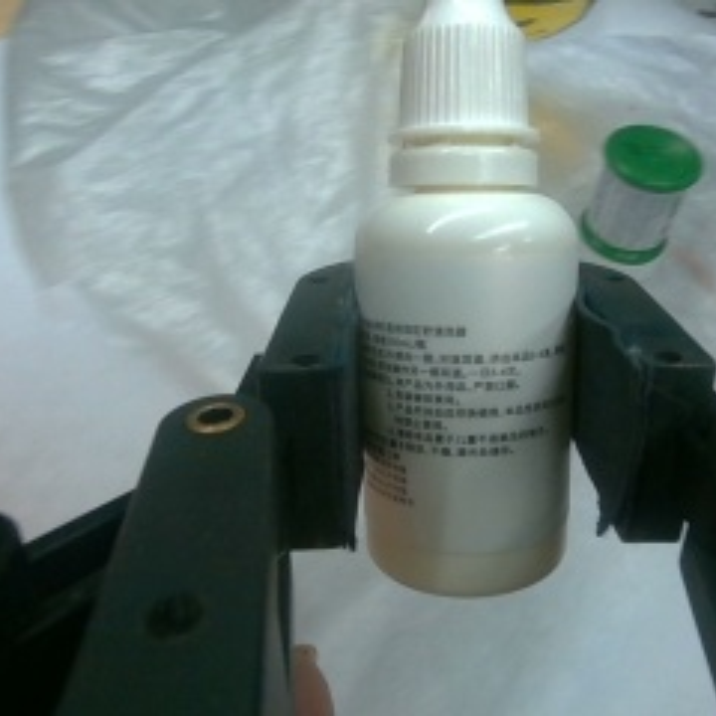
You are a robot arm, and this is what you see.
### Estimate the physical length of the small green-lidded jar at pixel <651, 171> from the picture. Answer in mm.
Looks like 54 millimetres.

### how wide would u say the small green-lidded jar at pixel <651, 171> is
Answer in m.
About 0.031 metres.

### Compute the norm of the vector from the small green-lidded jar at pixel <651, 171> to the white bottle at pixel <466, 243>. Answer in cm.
Just about 19.7 centimetres.

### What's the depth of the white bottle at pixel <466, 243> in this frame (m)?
I'd estimate 0.078 metres.

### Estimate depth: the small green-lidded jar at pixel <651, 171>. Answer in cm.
Maybe 24.8 centimetres.

